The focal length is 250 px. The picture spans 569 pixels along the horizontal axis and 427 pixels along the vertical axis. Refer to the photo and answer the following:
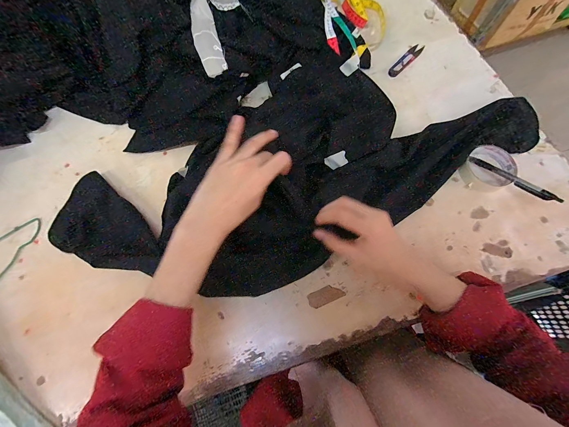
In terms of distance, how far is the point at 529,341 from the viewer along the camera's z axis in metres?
0.29

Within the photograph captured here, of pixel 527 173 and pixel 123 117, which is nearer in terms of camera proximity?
pixel 527 173

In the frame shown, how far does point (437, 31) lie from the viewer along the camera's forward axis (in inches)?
21.69

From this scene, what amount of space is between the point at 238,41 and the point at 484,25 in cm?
147.0

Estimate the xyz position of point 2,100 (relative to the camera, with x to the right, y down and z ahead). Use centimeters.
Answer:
(-53.8, -21.6, 47.1)

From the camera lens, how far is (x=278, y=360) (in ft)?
1.17

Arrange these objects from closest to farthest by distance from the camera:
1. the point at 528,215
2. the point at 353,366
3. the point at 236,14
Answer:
the point at 353,366, the point at 528,215, the point at 236,14

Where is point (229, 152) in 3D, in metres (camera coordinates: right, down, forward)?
(-0.064, -0.071, 0.286)

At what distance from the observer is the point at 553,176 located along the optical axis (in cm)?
43.6

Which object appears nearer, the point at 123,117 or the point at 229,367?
the point at 229,367

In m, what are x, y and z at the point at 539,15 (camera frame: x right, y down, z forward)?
(1.253, -0.970, 1.211)

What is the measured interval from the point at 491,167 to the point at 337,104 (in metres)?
0.29

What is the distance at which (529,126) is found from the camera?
445 mm

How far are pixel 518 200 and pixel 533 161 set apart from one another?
91 mm

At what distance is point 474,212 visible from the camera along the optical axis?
1.370 feet

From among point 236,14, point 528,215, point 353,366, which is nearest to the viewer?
point 353,366

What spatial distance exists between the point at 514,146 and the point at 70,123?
2.804ft

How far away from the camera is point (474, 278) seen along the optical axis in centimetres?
34.0

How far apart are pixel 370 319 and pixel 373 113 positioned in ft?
1.18

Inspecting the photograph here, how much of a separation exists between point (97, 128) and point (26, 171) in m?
0.15

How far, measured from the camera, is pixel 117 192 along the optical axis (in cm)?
44.4

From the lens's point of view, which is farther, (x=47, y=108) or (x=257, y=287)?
(x=47, y=108)

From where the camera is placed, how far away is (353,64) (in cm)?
48.6
